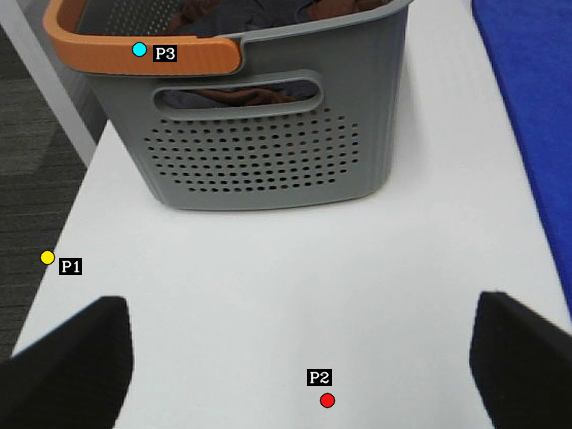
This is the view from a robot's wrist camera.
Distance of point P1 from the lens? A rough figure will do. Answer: ~1.29 m
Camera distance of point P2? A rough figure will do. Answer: ~0.36 m
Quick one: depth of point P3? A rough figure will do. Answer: ~0.32 m
